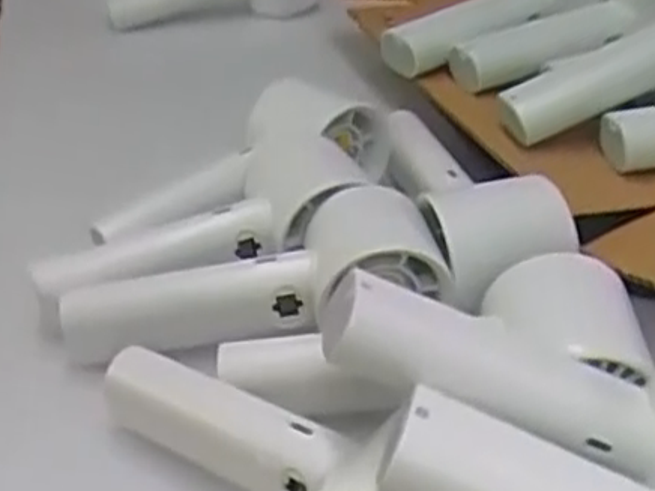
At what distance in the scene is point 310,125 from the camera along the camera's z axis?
505 millimetres

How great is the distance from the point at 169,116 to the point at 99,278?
0.34m

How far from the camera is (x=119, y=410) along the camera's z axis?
36.8cm

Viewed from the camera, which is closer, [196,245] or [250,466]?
[250,466]

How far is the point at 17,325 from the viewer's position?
43.1 centimetres

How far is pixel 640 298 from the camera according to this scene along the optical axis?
42.3 cm

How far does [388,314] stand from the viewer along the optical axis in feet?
0.97

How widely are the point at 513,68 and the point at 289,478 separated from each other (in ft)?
1.10

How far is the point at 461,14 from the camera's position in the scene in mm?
562

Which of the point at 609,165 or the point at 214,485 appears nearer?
the point at 214,485

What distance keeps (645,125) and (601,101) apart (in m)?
0.02

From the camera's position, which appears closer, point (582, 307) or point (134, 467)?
point (582, 307)

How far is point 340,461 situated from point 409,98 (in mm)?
288

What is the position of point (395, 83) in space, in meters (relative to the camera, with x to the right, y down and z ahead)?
(0.041, -0.097, 0.568)

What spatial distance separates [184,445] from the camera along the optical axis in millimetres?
352

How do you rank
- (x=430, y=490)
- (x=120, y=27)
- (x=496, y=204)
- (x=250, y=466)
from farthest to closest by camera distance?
(x=120, y=27) > (x=496, y=204) > (x=250, y=466) > (x=430, y=490)

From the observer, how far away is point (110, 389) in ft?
1.23

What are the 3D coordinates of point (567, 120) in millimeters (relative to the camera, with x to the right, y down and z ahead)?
(120, -62, 477)

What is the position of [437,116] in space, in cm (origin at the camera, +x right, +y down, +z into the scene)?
(6.2, -7.3, 53.9)

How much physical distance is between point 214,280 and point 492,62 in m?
0.24

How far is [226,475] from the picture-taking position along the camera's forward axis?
0.34 meters

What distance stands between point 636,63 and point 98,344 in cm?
29.0

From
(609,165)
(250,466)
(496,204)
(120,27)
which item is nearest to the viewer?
(250,466)
